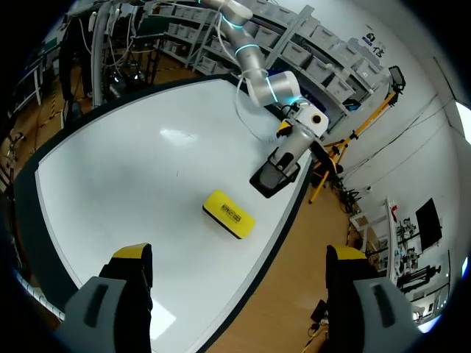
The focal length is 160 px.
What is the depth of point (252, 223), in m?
0.315
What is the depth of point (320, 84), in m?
1.305
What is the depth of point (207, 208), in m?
0.296
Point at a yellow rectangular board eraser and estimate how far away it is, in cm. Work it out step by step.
Pixel: (238, 222)
Edge pixels: (209, 197), (250, 233)
Span in the image = √((250 − 209)² + (233 − 197)²) = 55 px
Physical span ≈ 10.9 cm
Depth = focal length × physical span / span in the image = 160 × 10.9 / 55 = 31.7 cm
